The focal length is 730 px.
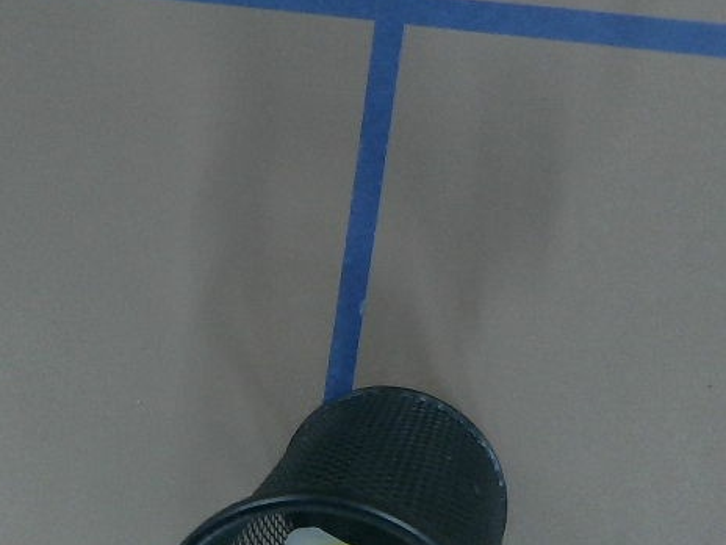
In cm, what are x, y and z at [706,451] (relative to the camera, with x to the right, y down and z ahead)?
(11.4, 6.0, 24.0)

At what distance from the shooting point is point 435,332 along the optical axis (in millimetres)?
253

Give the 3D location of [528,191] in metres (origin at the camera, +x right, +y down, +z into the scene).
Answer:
(0.055, -0.027, 0.240)

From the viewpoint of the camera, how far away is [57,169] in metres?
0.273

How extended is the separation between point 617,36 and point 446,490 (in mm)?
149

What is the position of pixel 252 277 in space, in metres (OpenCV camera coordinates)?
(-0.040, 0.002, 0.263)

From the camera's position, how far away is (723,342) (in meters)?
0.234

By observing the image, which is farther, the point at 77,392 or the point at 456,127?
the point at 77,392

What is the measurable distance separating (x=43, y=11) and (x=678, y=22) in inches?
8.64

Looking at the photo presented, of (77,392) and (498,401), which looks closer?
(498,401)

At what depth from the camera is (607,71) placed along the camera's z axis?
23.0cm

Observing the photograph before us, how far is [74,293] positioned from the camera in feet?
0.914

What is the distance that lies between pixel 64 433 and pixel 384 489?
15.5cm

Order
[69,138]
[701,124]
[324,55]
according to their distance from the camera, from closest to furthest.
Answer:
[701,124] → [324,55] → [69,138]

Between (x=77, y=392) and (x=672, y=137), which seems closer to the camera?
(x=672, y=137)

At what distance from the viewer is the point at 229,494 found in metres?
0.277

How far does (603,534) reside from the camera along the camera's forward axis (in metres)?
0.251

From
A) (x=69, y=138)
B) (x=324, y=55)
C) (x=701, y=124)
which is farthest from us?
(x=69, y=138)

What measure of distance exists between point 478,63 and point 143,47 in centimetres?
11.9

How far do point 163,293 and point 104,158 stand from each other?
54mm

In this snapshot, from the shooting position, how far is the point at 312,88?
0.819 feet

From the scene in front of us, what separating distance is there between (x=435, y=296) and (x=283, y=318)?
2.19 inches

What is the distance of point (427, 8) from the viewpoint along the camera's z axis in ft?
0.781
